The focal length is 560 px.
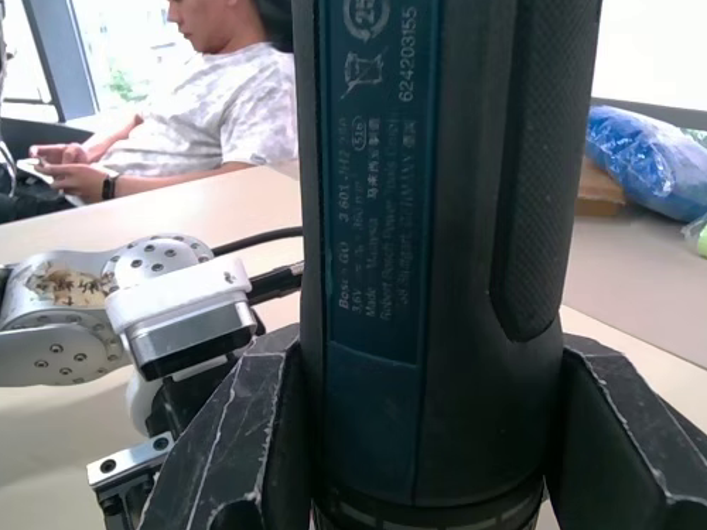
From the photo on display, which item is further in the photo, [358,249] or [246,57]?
[246,57]

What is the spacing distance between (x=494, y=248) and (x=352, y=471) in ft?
0.119

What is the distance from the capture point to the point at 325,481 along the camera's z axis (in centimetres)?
8.0

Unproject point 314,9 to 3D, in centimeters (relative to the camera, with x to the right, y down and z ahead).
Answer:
(-0.4, -2.8, 6.1)

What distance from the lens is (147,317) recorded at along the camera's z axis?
0.186 meters

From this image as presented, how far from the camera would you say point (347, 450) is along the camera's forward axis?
0.074 metres

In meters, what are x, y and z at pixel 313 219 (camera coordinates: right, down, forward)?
(-0.005, -0.005, 0.067)

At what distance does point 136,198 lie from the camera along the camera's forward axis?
27.52 inches

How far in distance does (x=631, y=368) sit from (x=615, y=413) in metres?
0.011

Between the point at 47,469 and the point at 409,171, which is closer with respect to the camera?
the point at 409,171

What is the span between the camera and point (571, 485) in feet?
0.247

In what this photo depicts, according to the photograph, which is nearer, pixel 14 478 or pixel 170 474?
pixel 170 474

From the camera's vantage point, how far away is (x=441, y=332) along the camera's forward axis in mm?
64

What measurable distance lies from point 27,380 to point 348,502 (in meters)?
0.243

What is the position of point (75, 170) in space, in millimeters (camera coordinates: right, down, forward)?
(-543, -185, 1111)

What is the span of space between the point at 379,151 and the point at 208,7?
126.4cm

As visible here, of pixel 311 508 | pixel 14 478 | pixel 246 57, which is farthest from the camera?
pixel 246 57

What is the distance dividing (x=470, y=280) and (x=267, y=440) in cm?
2.9

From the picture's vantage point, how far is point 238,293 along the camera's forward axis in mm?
195

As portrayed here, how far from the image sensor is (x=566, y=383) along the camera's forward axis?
7.7 cm

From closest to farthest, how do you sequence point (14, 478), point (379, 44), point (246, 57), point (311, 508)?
point (379, 44)
point (311, 508)
point (14, 478)
point (246, 57)

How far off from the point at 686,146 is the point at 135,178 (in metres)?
0.977

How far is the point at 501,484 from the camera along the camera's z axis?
7.3 cm
